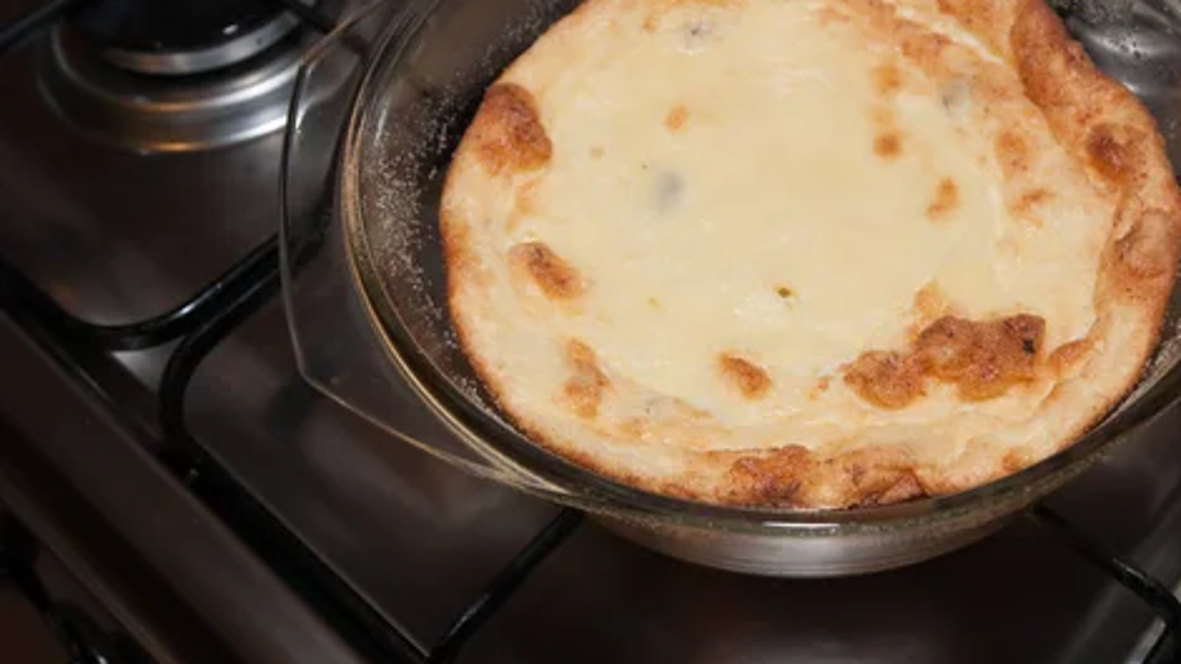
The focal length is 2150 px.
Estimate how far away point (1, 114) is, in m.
0.62
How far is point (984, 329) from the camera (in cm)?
53.2
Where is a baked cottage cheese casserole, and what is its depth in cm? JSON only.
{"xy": [808, 226], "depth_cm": 56.0}
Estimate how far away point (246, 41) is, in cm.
62.0
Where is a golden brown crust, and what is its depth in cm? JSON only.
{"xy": [934, 326], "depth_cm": 53.5}
